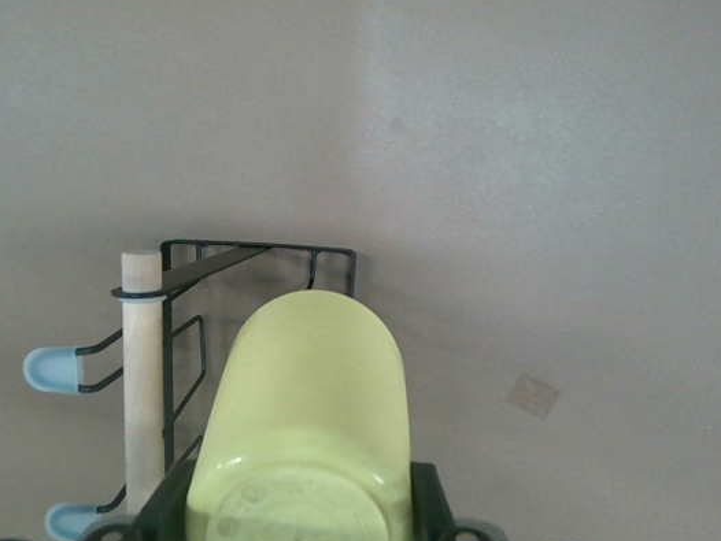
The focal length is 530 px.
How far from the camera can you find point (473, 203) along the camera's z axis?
1.124ft

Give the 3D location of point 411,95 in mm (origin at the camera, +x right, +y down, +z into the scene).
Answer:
(32, -109, 336)

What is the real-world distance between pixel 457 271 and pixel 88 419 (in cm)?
29.1

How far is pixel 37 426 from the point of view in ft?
1.27

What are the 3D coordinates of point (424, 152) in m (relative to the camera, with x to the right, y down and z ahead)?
(0.040, -0.074, 0.340)

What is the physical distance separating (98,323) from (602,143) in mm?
359

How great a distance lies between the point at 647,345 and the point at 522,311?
0.08 m

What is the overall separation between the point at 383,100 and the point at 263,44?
0.08 metres

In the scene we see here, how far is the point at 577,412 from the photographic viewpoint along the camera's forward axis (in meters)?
0.36

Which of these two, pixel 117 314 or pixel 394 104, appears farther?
pixel 117 314

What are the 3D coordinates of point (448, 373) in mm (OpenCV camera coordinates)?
(60, 70, 359)

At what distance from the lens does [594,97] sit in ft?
1.08

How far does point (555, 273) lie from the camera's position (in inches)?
13.56

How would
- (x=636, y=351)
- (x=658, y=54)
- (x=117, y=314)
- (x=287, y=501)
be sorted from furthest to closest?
1. (x=117, y=314)
2. (x=636, y=351)
3. (x=658, y=54)
4. (x=287, y=501)

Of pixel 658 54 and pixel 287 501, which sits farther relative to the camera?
pixel 658 54

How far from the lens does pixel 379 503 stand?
124 mm

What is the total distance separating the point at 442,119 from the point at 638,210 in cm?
13.4

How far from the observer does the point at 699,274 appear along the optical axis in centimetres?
33.8

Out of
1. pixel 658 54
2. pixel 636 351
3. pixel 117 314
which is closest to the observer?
pixel 658 54

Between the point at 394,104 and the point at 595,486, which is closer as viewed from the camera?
the point at 394,104

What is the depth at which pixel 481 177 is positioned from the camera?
1.115 ft

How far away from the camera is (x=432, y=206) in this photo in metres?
0.34

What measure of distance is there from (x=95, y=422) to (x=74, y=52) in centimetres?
26.1
